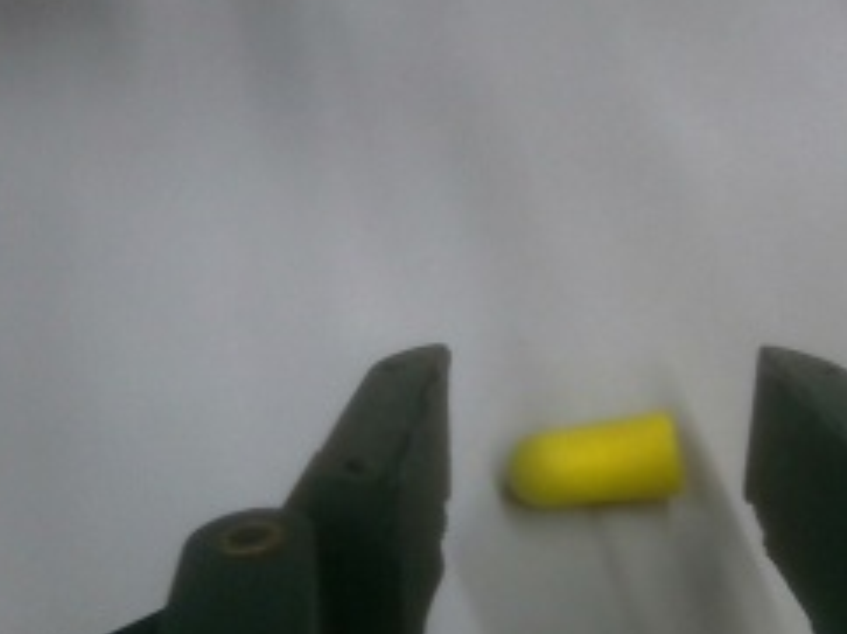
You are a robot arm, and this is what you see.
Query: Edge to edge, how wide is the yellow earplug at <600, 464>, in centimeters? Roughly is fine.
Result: Approximately 1 centimetre
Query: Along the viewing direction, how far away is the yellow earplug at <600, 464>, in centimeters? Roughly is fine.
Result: Approximately 11 centimetres
